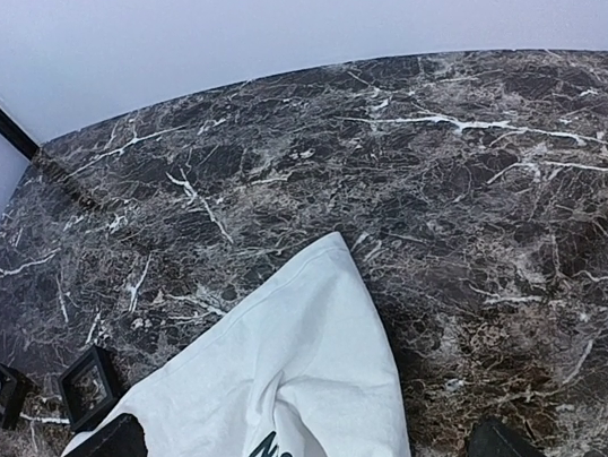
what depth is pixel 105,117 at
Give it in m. 0.644 meters.
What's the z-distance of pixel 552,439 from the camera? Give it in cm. 20.6 centimeters.
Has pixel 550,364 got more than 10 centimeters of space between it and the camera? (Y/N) Y.
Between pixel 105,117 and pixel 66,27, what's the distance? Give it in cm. 19.8 centimeters.
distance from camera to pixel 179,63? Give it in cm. 53.5 centimeters.
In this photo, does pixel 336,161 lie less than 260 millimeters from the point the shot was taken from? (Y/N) N.
